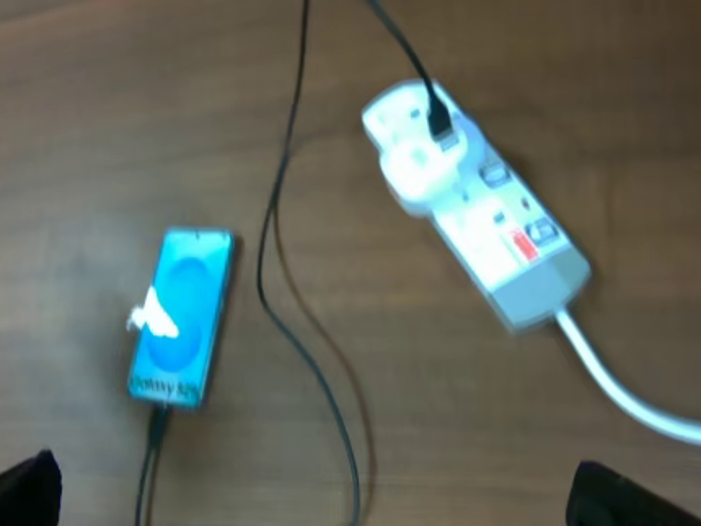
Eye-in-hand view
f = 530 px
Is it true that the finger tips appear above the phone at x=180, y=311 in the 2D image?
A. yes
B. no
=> B. no
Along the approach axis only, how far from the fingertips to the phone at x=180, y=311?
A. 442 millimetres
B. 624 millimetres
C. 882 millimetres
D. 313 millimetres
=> D. 313 millimetres
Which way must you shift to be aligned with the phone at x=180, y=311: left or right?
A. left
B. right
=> A. left
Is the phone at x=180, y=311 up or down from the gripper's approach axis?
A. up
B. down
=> B. down
